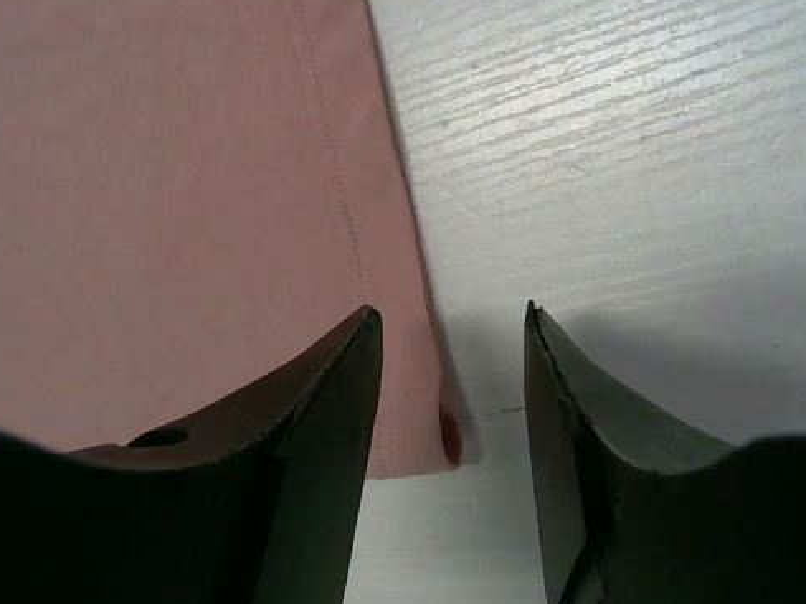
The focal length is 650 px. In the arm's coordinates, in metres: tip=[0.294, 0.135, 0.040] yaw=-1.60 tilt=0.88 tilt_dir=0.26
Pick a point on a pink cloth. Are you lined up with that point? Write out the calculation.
Pink cloth: pixel (179, 200)
Spot straight below the gripper: (491, 307)
Gap right in the image ≈ -0.104 m
Gap up in the image ≈ 0.028 m
Image right, in the arm's axes = (cos(yaw), sin(yaw)) = (cos(-1.60), sin(-1.60)) = (-0.029, -1.000)
Image up, in the arm's axes = (-sin(yaw), cos(yaw)) = (1.000, -0.029)
Move = gap right * image right + gap up * image up = -0.104 * (-0.029, -1.000) + 0.028 * (1.000, -0.029) = (0.031, 0.103) m
New position = tip + move = (0.294, 0.135) + (0.031, 0.103) = (0.325, 0.238) m
Length of the move = sqrt(0.031^2 + 0.103^2) = 0.108 m
Lined up (within 0.02 m)? 0.108 >= 0.02, so no
